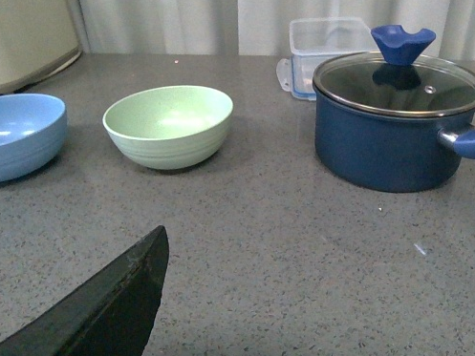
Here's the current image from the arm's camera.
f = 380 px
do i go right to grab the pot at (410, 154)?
yes
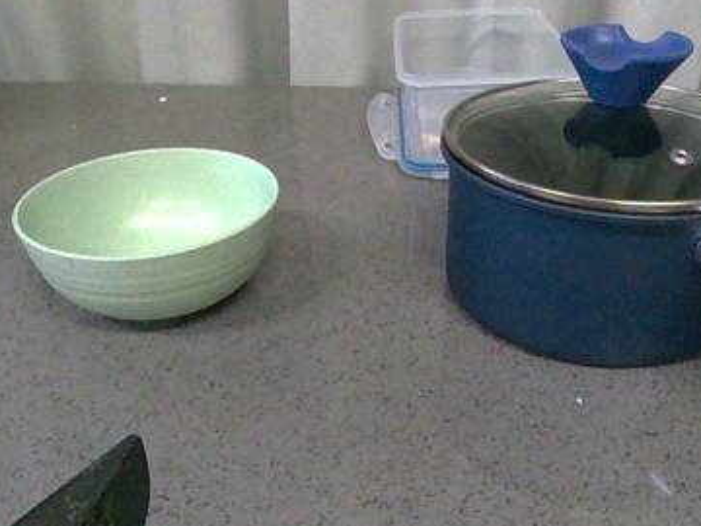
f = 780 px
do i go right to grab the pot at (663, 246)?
yes
